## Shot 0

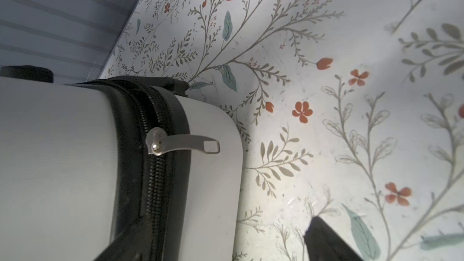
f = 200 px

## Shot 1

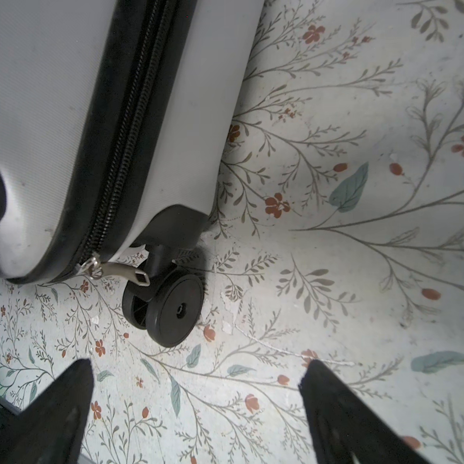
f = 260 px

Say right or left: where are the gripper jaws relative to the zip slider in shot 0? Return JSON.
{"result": "right"}

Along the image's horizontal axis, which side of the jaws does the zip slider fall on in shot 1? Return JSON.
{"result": "left"}

